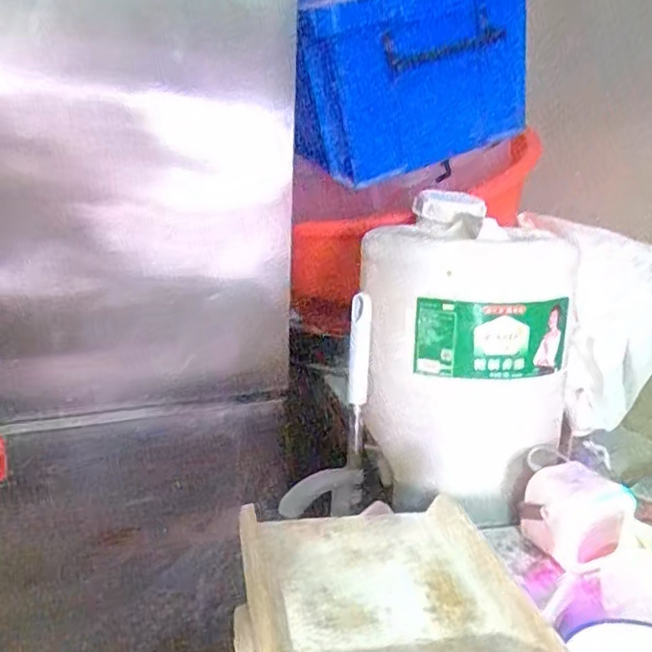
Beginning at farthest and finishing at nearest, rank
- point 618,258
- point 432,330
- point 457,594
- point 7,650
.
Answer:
point 618,258 > point 7,650 > point 432,330 > point 457,594

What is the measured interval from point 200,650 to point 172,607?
7.7cm

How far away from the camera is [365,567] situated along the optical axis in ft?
1.78

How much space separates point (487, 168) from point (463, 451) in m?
0.53

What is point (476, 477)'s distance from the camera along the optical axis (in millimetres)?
736

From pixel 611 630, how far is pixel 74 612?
2.275 ft

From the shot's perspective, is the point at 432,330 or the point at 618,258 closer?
the point at 432,330

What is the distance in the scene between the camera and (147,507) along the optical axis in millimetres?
859

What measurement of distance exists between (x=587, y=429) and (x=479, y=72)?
0.55 metres

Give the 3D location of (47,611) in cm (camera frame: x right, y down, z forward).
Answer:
(-37.7, 38.6, 83.3)

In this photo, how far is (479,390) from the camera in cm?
70.5

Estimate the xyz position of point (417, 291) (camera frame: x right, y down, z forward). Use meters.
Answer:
(0.103, -0.038, 0.692)

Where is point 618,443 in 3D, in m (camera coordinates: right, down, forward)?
(0.486, 0.195, 1.022)

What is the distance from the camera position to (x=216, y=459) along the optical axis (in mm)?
887

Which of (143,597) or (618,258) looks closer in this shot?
(143,597)

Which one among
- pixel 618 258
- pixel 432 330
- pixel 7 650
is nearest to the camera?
pixel 432 330

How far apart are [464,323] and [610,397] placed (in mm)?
353

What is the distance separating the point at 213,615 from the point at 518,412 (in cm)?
54.6

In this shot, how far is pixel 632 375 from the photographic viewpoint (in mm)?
932

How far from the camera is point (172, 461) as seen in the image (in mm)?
860

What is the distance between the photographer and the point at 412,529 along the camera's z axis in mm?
594

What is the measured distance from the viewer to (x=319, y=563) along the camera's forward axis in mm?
546

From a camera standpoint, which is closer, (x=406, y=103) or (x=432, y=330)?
(x=432, y=330)
